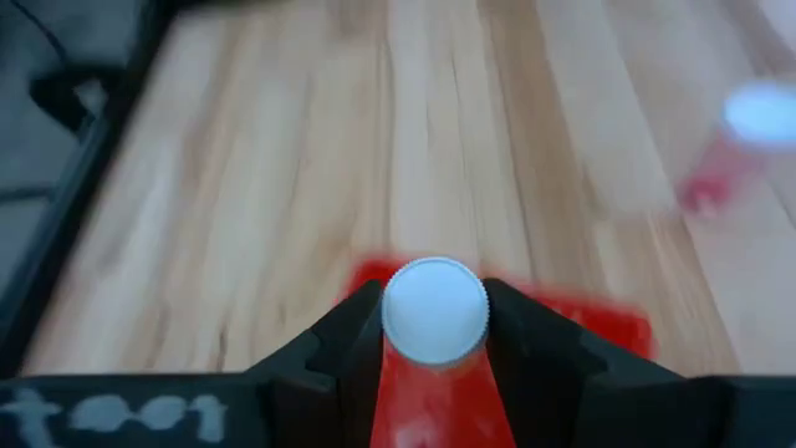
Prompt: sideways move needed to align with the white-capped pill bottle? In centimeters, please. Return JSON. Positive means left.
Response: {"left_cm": 0.2}

